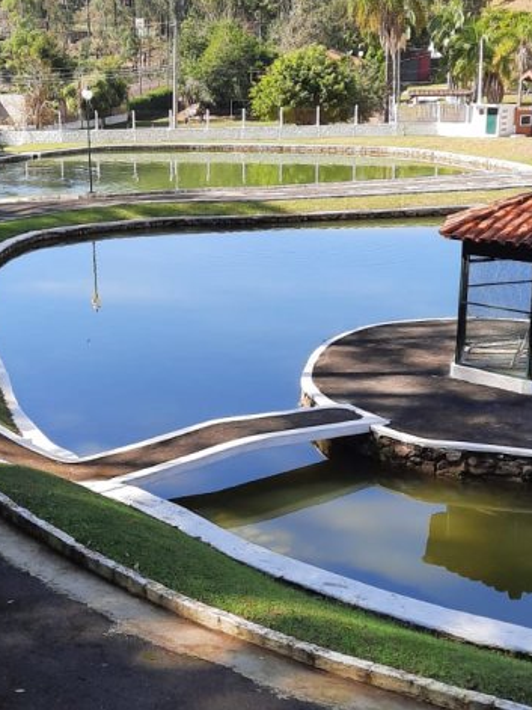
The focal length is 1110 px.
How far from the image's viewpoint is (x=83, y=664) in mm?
10204

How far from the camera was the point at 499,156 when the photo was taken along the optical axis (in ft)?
205

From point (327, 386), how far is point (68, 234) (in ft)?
71.6

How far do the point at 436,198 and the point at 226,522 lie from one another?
3223cm

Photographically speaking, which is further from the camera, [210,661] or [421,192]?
[421,192]

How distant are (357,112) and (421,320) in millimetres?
56907

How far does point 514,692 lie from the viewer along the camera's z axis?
384 inches

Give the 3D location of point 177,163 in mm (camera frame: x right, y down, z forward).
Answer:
(-5384, -11485, 67500)

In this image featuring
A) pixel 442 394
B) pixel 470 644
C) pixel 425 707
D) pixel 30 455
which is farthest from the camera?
pixel 442 394

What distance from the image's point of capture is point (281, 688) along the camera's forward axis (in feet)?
32.5

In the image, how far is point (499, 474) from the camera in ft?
58.8

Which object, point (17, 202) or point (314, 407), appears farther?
point (17, 202)

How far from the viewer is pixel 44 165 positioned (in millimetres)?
65369

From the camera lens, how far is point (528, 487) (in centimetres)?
1774

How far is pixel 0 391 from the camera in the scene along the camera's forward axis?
840 inches

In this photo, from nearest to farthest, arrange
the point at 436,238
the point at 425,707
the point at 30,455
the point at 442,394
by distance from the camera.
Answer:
the point at 425,707 → the point at 30,455 → the point at 442,394 → the point at 436,238

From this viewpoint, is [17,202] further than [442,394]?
Yes

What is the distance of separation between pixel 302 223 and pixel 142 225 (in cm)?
637

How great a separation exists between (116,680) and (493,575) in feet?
22.9

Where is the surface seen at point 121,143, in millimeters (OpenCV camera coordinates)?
(-9546, -13835, 73644)

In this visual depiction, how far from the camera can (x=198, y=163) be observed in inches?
2647

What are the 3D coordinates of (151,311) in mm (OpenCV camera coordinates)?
(-3093, -1164, 29971)

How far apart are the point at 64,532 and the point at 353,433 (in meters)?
7.49
